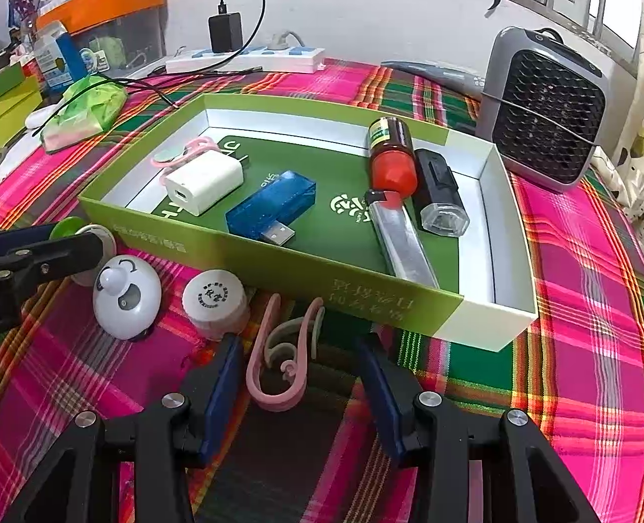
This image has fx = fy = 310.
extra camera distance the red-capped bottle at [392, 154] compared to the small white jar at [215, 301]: 5.6 cm
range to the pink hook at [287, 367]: 10.5 cm
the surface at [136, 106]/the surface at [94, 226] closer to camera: The surface at [94, 226]
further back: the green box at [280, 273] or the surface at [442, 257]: The surface at [442, 257]
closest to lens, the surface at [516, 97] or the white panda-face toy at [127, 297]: The white panda-face toy at [127, 297]
